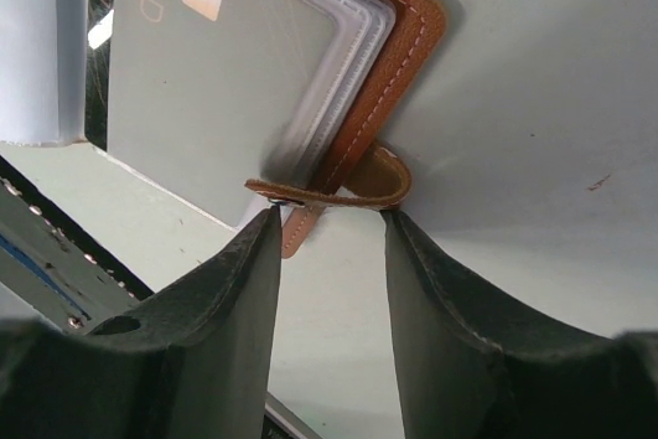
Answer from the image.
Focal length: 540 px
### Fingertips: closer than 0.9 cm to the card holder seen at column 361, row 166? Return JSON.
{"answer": false}

